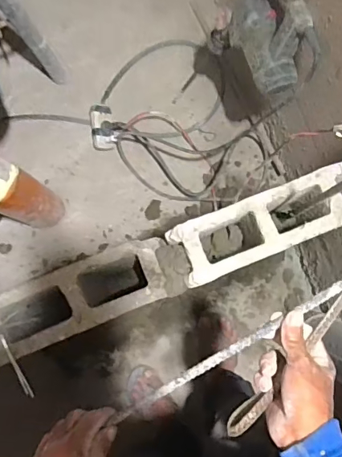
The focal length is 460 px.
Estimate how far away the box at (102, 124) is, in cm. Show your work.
Edges: (101, 104), (106, 150)
Physical size ≈ 12.8 cm
Apparent size = √((106 − 101)² + (150 − 104)²) = 46 px
Depth = focal length × physical size ÷ apparent size = 460 × 12.8 ÷ 46 = 128.0 cm
